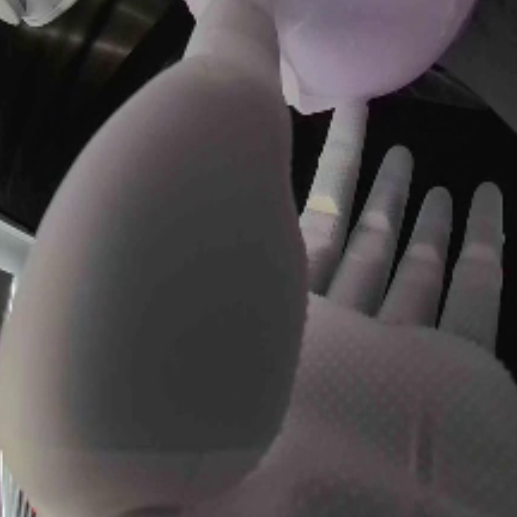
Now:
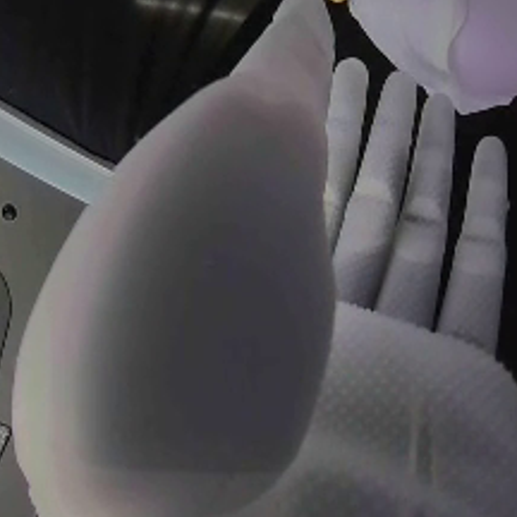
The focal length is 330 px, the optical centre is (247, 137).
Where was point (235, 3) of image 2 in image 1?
[120, 35]
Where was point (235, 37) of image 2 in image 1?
[118, 72]
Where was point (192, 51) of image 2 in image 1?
[69, 85]
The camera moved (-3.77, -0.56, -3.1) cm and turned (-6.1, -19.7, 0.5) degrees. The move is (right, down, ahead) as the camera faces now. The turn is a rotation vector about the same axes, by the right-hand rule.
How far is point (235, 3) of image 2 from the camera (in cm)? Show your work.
Same point in image 1: (120, 35)
Lens distortion: too large to triangulate
Depth by eye ≈ 136.3 cm
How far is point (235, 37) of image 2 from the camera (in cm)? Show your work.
Same point in image 1: (118, 72)
Lens distortion: too large to triangulate
Depth by eye ≈ 144.5 cm
